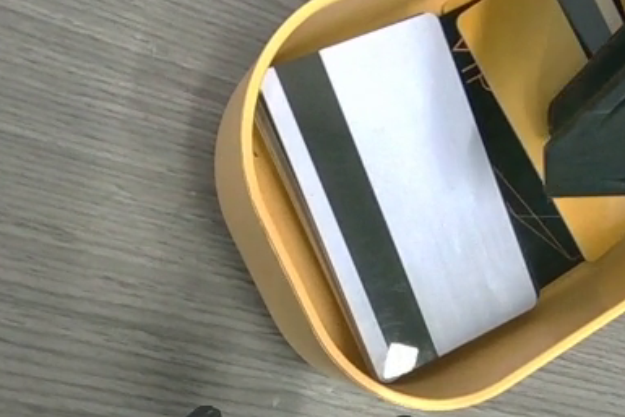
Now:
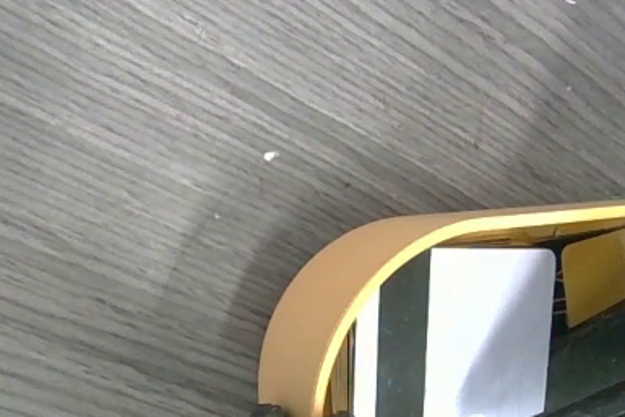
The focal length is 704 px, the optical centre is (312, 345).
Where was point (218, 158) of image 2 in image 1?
[185, 145]
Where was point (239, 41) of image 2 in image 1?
[185, 48]
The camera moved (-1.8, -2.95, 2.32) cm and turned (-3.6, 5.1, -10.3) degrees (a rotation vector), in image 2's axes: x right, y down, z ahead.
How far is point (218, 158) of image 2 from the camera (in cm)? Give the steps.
Match in image 1: (185, 145)
Lens distortion: small
With the camera's turn undone = (185, 145) rotated by (3.6, -5.1, 10.3) degrees = (160, 66)
Disparity in y = 66 - 158 = -92 px
Pixels from centre = 66 - 345 = -279 px
Depth = (focal length × move down - pixels from centre × move ahead) / disparity = (704 × (-2.95) - (-279) × 2.32) / (-92) = (-2076.8 - (-647.28)) / (-92) = -1429.52 / (-92) = 15.5 cm
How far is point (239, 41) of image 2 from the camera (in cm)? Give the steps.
Match in image 1: (185, 48)
Lens distortion: small
With the camera's turn undone = (185, 48) rotated by (3.6, -5.1, 10.3) degrees = (177, -36)
Disparity in y = -36 - 41 = -77 px
Pixels from centre = -36 - 345 = -381 px
Depth = (focal length × move down - pixels from centre × move ahead) / disparity = (704 × (-2.95) - (-381) × 2.32) / (-77) = (-2076.8 - (-883.92)) / (-77) = -1192.88 / (-77) = 15.5 cm
